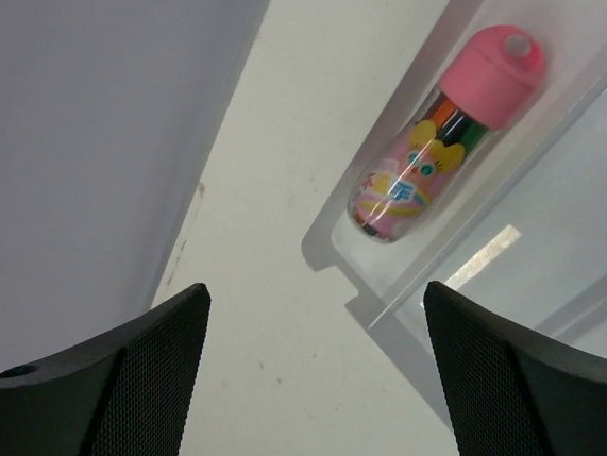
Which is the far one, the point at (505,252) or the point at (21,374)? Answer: The point at (505,252)
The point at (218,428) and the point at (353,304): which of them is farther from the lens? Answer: The point at (218,428)
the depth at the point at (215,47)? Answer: 35.7 cm
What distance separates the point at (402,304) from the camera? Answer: 30.4 cm
